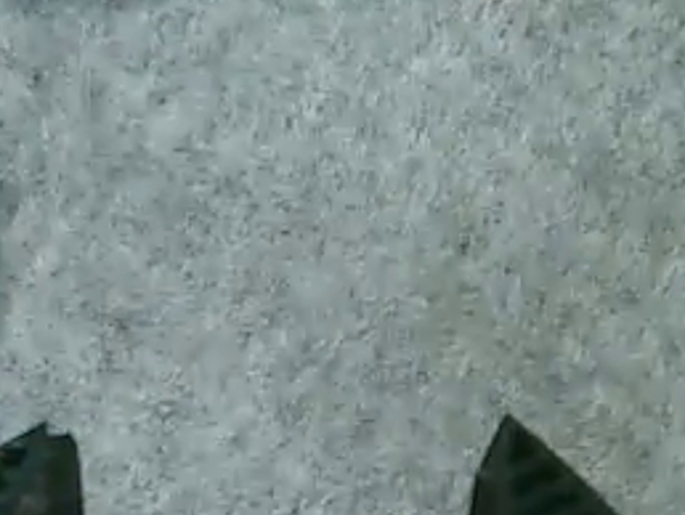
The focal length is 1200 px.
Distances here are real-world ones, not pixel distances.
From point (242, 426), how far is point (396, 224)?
0.053 meters

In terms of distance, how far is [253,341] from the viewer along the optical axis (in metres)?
0.250

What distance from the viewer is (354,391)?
26.1 centimetres

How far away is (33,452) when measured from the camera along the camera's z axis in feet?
0.395

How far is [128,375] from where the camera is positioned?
0.792 feet

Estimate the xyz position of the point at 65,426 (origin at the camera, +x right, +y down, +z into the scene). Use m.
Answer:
(-0.056, 0.034, 0.239)

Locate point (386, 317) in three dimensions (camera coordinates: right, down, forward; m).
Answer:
(0.009, 0.013, 0.260)

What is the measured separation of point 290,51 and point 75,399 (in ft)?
0.268

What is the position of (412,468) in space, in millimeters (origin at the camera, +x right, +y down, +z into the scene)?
(15, 47, 270)

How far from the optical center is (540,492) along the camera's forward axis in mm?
120

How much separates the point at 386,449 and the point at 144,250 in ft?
0.235

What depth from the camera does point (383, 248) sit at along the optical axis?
0.842ft

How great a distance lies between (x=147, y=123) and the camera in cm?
23.2

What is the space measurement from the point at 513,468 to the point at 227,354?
0.429 ft

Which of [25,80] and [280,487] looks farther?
[280,487]

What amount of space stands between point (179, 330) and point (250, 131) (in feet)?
0.140

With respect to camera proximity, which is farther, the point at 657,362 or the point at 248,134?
the point at 657,362

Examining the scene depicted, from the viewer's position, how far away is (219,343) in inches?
9.74

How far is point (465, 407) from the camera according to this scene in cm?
27.2

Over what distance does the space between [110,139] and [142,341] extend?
0.136 feet

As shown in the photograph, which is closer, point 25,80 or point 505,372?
point 25,80
